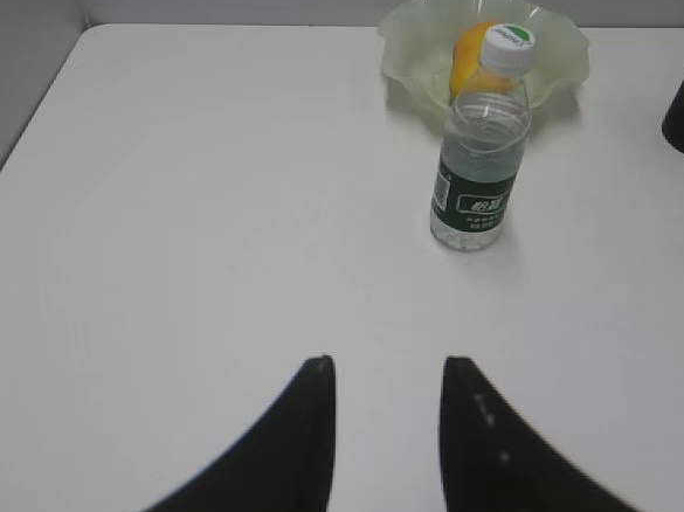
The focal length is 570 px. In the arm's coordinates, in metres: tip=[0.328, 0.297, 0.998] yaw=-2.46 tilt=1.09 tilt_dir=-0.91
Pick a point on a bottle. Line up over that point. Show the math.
Bottle: at (486, 128)
Going straight down, the gripper lands: below the image
Offset right in the image: about 0.073 m
Offset up in the image: about 0.250 m
Image right, in the arm's axes = (cos(yaw), sin(yaw)) = (cos(-2.46), sin(-2.46)) = (-0.777, -0.630)
Image up, in the arm's axes = (-sin(yaw), cos(yaw)) = (0.630, -0.777)
Move = offset right * image right + offset up * image up = 0.073 * (-0.777, -0.630) + 0.250 * (0.630, -0.777) = (0.101, -0.240) m
New position = tip + move = (0.328, 0.297) + (0.101, -0.240) = (0.429, 0.057) m
Distance to move = sqrt(0.101^2 + (-0.240)^2) = 0.260 m
Already lined up (within 0.02 m)? 0.260 >= 0.02, so no
